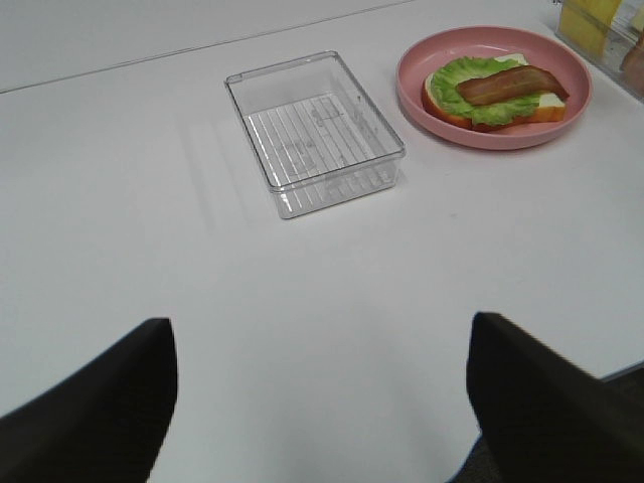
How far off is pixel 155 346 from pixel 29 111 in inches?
24.20

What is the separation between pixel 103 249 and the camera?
0.46 meters

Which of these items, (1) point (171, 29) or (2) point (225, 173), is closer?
(2) point (225, 173)

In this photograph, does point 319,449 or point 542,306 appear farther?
point 542,306

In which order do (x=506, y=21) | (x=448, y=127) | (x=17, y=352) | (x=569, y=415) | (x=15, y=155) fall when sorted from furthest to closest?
(x=506, y=21) → (x=15, y=155) → (x=448, y=127) → (x=17, y=352) → (x=569, y=415)

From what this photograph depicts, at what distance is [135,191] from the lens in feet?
1.67

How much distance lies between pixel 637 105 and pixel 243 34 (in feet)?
1.64

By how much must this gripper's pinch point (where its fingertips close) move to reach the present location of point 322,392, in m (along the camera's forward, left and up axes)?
(0.242, -0.002, -0.095)

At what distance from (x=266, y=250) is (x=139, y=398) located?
0.35 m

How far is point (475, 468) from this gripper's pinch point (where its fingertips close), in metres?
0.27

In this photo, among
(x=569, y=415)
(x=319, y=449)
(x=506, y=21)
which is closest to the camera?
(x=569, y=415)

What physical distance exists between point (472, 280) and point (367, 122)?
20.5 centimetres

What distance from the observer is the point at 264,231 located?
466 millimetres

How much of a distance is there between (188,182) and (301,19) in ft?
1.12

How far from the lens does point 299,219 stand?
1.553 feet

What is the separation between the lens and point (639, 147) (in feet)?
1.69

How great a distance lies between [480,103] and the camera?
528 mm

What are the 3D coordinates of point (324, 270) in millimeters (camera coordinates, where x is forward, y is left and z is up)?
(434, -4, -44)

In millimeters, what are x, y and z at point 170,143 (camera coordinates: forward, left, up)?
(556, 167, 85)

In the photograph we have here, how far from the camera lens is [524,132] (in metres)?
0.53

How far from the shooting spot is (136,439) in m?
0.10

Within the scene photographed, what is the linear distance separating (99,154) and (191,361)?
284 millimetres

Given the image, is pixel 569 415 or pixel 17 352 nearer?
pixel 569 415

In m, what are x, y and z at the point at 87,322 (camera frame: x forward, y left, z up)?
(0.412, 0.192, -0.085)

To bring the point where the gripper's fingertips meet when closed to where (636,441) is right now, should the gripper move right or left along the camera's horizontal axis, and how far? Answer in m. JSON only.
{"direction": "right", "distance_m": 0.043}

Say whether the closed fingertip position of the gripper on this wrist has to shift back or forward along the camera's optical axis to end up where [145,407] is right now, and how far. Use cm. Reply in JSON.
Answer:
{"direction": "back", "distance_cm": 2.0}

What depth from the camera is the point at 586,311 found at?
0.40 m
